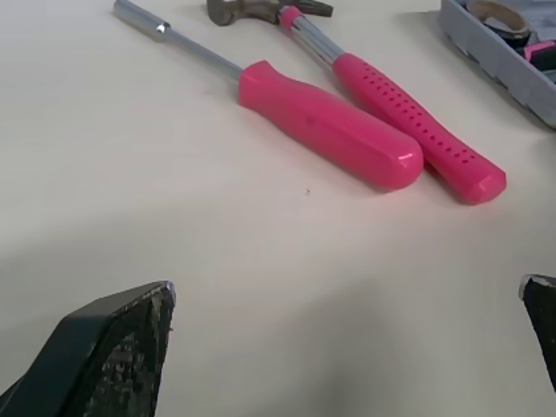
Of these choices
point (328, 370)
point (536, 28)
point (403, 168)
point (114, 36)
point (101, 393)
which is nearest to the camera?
point (101, 393)

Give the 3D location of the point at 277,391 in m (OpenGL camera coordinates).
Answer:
(0.000, -0.047, -0.130)

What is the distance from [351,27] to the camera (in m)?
0.285

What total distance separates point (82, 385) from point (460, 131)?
20.7 centimetres

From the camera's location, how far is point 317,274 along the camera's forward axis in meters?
0.160

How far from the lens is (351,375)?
136 mm

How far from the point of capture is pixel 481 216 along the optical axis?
19.3cm

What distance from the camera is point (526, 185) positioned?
0.210m

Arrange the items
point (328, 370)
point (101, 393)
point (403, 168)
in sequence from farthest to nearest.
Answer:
point (403, 168) → point (328, 370) → point (101, 393)

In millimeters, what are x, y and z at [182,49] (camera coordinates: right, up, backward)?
(-43, 71, -242)

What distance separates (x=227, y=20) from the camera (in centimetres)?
26.3

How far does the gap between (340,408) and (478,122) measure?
16.2cm

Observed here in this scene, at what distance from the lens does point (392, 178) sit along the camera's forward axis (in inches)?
7.48

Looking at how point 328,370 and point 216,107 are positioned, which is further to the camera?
point 216,107

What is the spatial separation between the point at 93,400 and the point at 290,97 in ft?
0.530

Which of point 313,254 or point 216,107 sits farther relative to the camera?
point 216,107

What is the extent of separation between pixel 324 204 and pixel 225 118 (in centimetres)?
5.7

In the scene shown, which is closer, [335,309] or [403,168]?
[335,309]

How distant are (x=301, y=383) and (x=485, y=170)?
0.368 feet

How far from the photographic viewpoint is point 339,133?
19.7cm

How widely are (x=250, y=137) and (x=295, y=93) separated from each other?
25mm

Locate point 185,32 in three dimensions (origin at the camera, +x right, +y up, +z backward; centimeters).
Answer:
(-4.3, 8.3, -25.5)

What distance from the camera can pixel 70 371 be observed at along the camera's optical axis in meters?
0.063
